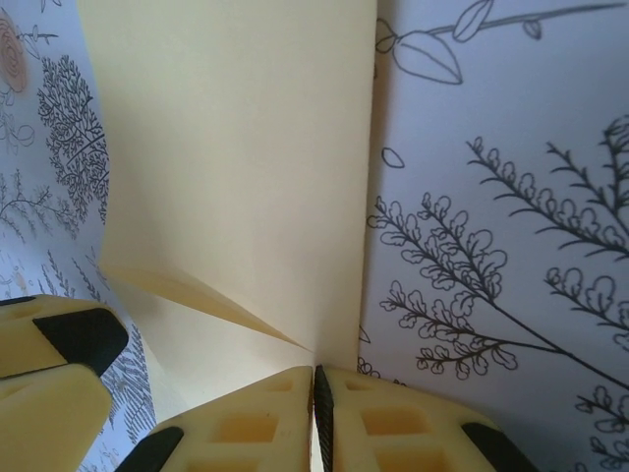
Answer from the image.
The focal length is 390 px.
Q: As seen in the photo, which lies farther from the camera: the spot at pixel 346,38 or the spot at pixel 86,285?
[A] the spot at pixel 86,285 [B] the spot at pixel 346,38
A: A
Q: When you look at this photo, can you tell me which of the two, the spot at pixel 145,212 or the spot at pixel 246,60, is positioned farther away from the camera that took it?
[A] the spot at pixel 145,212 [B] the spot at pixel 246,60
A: A
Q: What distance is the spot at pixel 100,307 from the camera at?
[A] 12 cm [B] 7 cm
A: A
